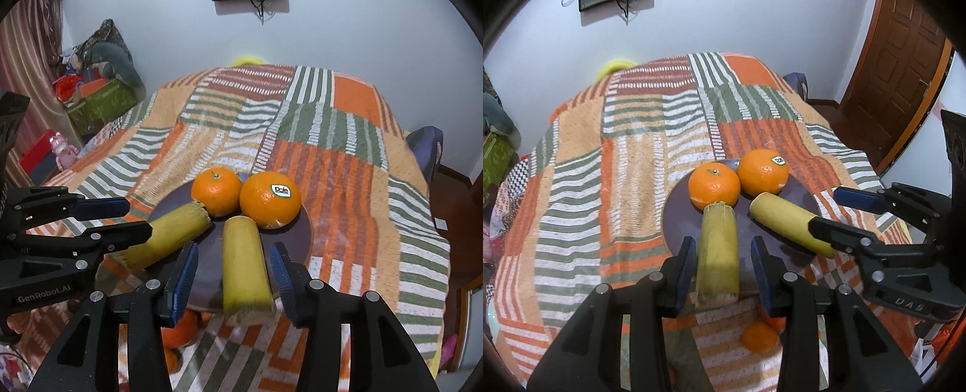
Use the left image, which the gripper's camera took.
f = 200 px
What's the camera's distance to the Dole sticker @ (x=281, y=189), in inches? 7.5 in
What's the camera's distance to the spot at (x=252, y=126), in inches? 13.7 in
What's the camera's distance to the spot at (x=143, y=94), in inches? 51.9 in
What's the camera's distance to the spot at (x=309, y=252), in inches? 7.0 in
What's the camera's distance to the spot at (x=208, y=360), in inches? 5.0 in
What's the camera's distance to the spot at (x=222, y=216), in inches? 9.4 in
